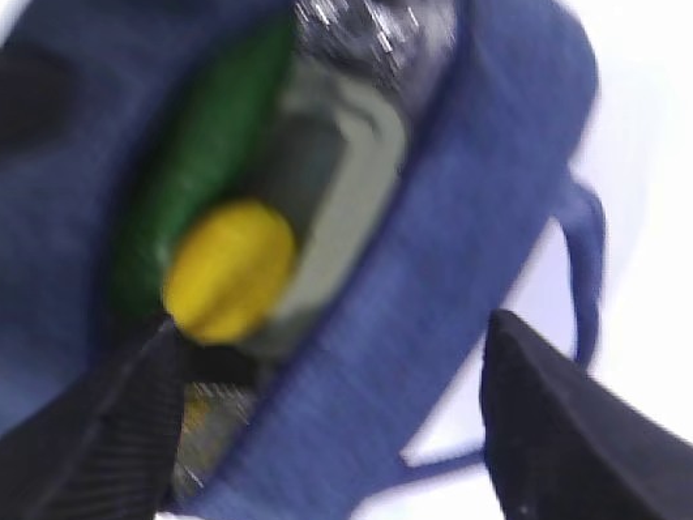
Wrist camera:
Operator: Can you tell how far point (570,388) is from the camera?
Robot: approximately 9.2 cm
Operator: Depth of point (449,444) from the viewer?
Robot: approximately 36.3 cm
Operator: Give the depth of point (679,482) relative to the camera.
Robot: approximately 7.1 cm
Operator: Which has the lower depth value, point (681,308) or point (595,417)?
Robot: point (595,417)
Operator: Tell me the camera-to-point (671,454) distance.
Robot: approximately 7.7 cm
